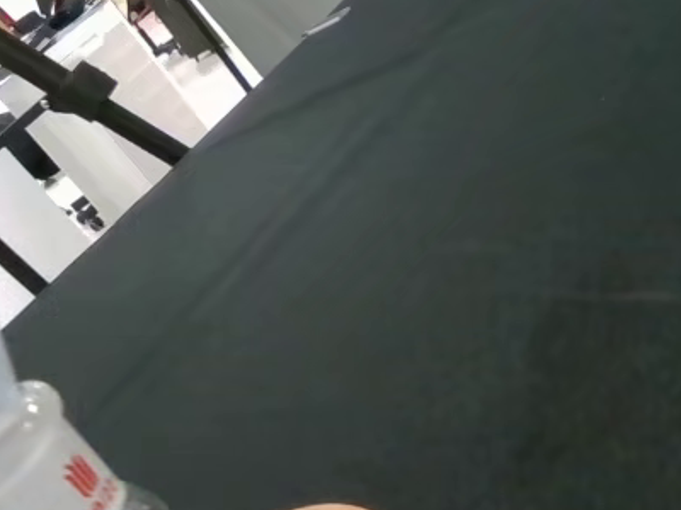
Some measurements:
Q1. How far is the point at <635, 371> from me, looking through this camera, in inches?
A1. 9.1in

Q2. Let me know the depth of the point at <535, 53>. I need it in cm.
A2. 45.4cm

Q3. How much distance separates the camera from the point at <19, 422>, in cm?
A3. 15.0cm

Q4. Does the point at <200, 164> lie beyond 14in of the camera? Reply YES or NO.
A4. YES

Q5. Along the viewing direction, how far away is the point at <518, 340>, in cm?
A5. 27.1cm

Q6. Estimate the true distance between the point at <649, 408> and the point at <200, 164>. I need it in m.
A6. 0.513m

